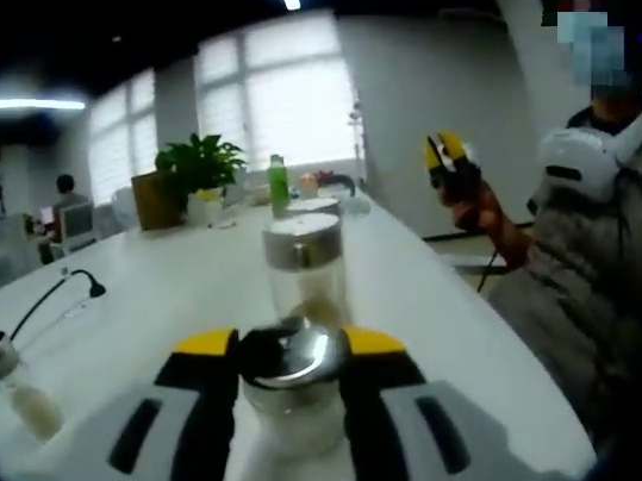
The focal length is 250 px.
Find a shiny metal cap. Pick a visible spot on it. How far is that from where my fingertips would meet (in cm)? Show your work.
Where the fingertips would meet: pixel (285, 317), depth ≈ 12.4 cm
Shiny metal cap: pixel (300, 242), depth ≈ 15.1 cm
Ahead = object depth − fingertip depth = 15.1 − 12.4 = 2.7 cm
Right of the fingertips ≈ 0.9 cm
Down from the fingertips ≈ -3.7 cm
Straight-line distance = √(ahead² + right² + down²) = √(2.7² + 0.9² + (-3.7)²) = 4.7 cm
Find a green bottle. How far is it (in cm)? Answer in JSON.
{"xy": [276, 173], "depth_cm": 81.2}
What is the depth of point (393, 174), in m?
2.27
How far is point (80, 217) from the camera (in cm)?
169.8
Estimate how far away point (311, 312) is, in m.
0.16
